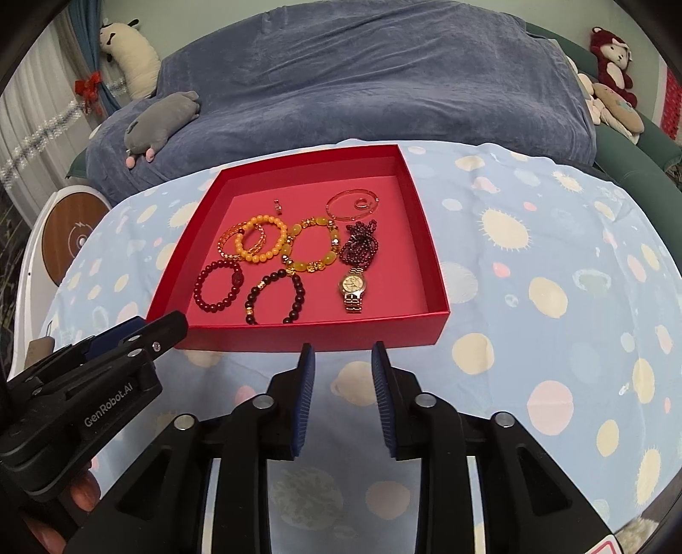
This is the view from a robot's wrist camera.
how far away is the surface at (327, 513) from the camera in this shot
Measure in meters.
0.129 m

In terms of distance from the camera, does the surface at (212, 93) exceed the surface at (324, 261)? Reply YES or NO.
YES

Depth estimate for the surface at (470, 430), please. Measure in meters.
0.066 m

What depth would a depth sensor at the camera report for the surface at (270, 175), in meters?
0.329 m

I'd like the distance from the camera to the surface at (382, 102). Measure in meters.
0.693 m

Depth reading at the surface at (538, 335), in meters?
0.179 m

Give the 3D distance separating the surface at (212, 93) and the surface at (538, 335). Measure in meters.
1.554 m

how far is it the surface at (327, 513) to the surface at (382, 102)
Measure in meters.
0.943 m

